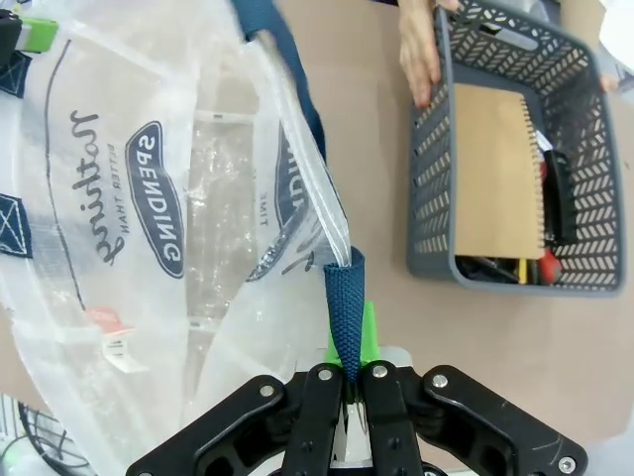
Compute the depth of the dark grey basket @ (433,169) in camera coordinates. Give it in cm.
29.5 cm.
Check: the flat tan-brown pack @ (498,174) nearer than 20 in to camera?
Yes.
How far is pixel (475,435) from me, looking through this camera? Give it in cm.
8.3 cm.
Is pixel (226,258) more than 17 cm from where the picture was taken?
Yes.
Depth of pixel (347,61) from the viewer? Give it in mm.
408 mm.
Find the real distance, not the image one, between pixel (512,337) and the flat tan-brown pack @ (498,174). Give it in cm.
19.5 cm.
